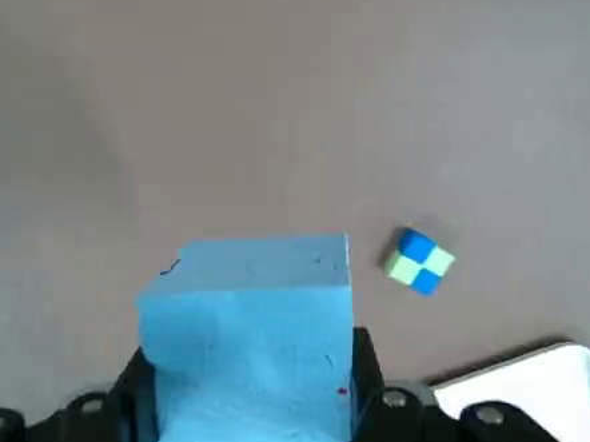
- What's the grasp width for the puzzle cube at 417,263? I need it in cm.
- The puzzle cube at 417,263: about 4.5 cm.
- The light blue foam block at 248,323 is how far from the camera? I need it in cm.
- The camera is 12.5 cm from the light blue foam block at 248,323.
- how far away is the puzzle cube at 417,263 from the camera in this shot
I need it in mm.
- I'd say 424 mm.
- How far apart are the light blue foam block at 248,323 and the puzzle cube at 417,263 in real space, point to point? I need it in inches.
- Around 12.7 in.
